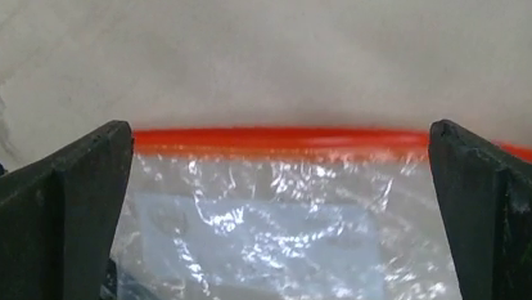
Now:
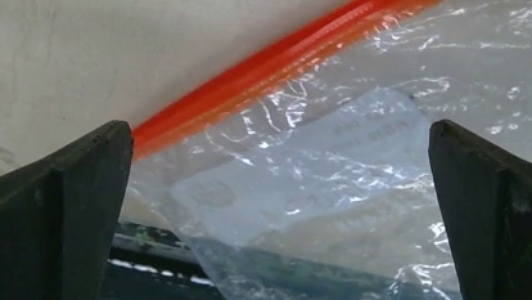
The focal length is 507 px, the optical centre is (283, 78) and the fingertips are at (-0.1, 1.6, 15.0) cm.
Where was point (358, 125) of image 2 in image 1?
[321, 226]
